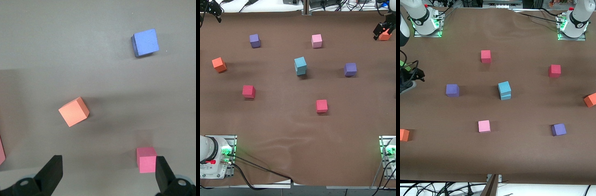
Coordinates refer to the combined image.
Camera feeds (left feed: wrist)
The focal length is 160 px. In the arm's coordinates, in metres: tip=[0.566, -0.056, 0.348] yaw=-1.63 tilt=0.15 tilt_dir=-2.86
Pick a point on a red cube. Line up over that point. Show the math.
Red cube: pixel (146, 159)
Spot straight below the gripper: (110, 93)
Gap right in the picture ≈ 0.107 m
Gap up in the picture ≈ -0.202 m
Picture right, in the arm's axes = (cos(yaw), sin(yaw)) = (cos(-1.63), sin(-1.63)) = (-0.059, -0.998)
Picture up, in the arm's axes = (-sin(yaw), cos(yaw)) = (0.998, -0.059)
Move = gap right * picture right + gap up * picture up = 0.107 * (-0.059, -0.998) + (-0.202) * (0.998, -0.059) = (-0.208, -0.095) m
Target = tip + move = (0.566, -0.056) + (-0.208, -0.095) = (0.358, -0.151) m
Distance to move = sqrt((-0.208)^2 + (-0.095)^2) = 0.229 m
Lined up to begin with (within 0.02 m)? 0.229 >= 0.02, so no
